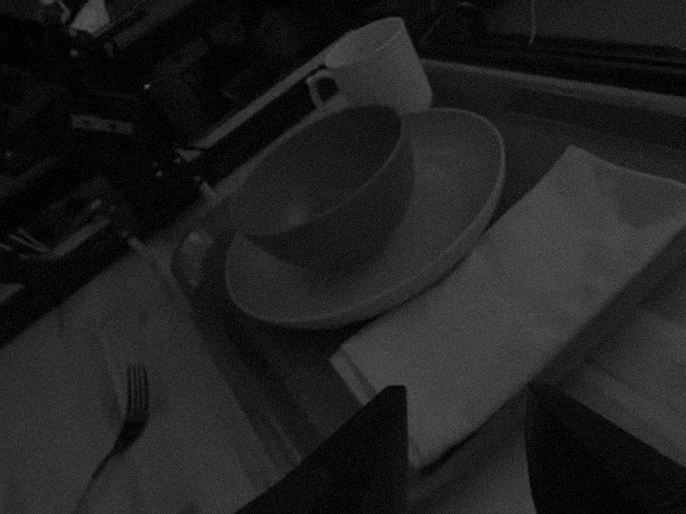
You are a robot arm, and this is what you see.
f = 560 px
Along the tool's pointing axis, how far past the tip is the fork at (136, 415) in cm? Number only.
29.6
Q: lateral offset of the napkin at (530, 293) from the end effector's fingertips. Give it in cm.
right: 6.4
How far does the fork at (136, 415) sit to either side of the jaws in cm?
left: 23.4
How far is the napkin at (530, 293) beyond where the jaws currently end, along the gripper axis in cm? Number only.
23.5
